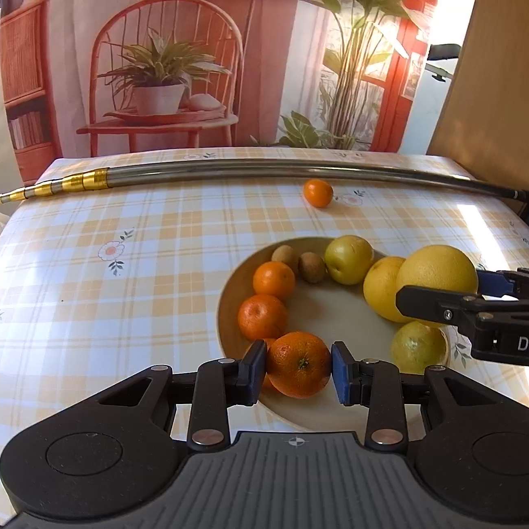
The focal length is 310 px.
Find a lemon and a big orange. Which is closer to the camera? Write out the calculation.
Lemon: at (380, 289), depth ~ 24.6 cm
Big orange: at (299, 364), depth ~ 13.3 cm
Comparison: 13.3 < 24.6
Closer: big orange
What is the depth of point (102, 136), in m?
0.660
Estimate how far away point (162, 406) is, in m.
0.077
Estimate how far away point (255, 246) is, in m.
0.324
